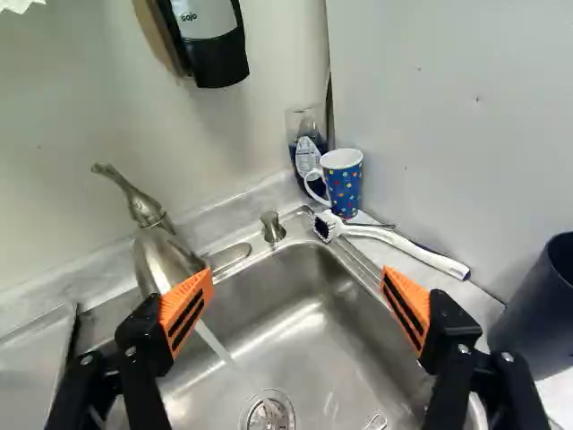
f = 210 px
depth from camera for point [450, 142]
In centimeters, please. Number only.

28.1

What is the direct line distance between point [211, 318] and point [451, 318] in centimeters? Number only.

46.8

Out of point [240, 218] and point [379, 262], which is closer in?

point [379, 262]

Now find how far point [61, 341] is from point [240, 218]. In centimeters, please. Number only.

41.3

